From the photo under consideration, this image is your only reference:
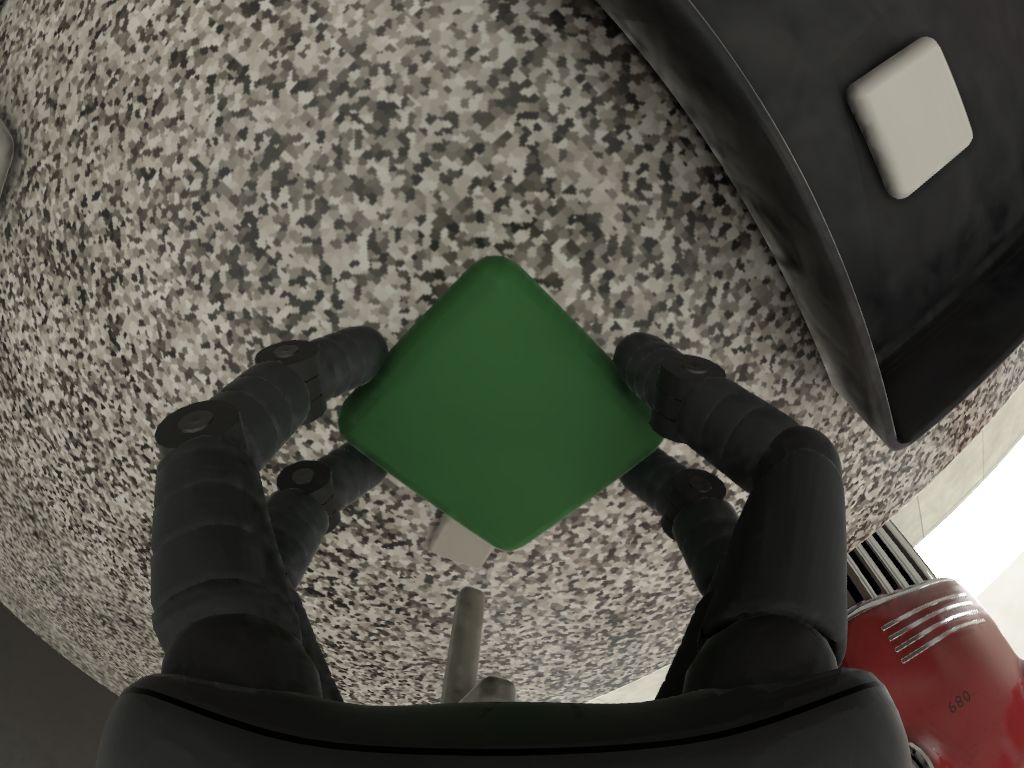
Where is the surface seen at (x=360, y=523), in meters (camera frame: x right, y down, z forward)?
(-0.090, 0.083, 0.263)

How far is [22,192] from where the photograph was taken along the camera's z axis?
0.510 ft

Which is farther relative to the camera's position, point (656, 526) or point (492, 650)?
point (492, 650)

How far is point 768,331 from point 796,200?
10.1 centimetres

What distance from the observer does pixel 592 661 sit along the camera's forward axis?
343mm

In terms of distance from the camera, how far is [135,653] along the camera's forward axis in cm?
37.4

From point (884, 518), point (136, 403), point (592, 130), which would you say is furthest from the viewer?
point (884, 518)

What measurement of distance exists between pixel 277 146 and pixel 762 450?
0.207 m

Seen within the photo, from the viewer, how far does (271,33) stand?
0.144m

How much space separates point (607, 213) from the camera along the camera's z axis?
18.8 centimetres

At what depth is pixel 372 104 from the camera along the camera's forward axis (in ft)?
0.537

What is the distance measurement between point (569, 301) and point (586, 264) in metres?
0.018

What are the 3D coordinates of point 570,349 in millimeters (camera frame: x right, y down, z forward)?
(14, -8, 115)

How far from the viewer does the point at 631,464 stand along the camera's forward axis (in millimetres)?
132

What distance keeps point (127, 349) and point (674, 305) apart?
0.969ft

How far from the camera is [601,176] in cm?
18.1

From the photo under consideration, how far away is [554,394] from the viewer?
0.393 ft

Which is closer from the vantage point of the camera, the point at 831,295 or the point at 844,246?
the point at 831,295

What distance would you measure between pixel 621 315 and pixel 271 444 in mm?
164

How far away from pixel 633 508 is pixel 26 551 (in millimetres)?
627

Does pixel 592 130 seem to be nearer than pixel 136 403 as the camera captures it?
Yes

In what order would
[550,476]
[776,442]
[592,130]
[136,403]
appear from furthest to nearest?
1. [136,403]
2. [592,130]
3. [550,476]
4. [776,442]

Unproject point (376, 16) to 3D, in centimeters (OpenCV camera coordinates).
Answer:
(-5.5, -15.0, 14.6)
